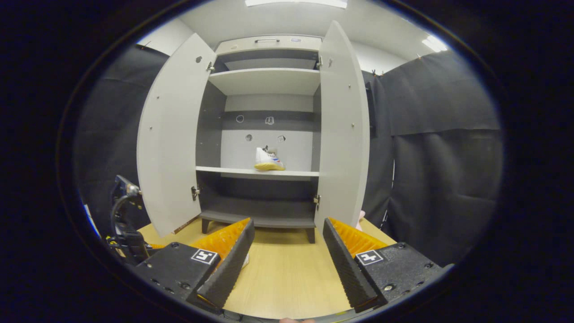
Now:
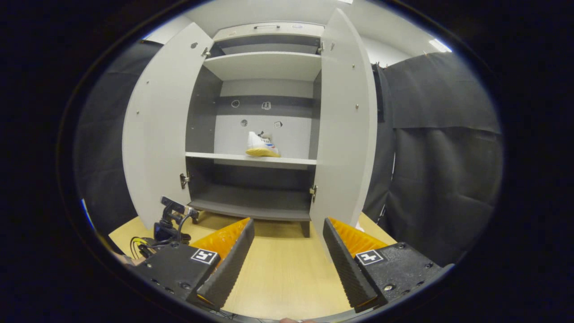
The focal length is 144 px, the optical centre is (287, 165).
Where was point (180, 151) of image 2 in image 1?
[190, 165]
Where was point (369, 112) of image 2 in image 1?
[363, 131]
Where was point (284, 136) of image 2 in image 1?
[288, 150]
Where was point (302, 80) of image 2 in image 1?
[303, 95]
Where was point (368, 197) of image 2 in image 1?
[370, 203]
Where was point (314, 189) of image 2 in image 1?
[318, 198]
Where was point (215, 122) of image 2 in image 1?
[221, 137]
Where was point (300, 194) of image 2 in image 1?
[305, 203]
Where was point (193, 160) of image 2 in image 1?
[203, 174]
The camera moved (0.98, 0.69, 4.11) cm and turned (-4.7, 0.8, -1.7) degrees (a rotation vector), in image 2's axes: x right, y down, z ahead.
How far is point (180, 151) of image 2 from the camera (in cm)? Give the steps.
Same point in image 1: (190, 165)
Lens distortion: too large to triangulate
Estimated depth ≈ 38.4 cm
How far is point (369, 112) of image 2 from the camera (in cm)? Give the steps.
Same point in image 1: (363, 131)
Lens distortion: too large to triangulate
Estimated depth ≈ 16.5 cm
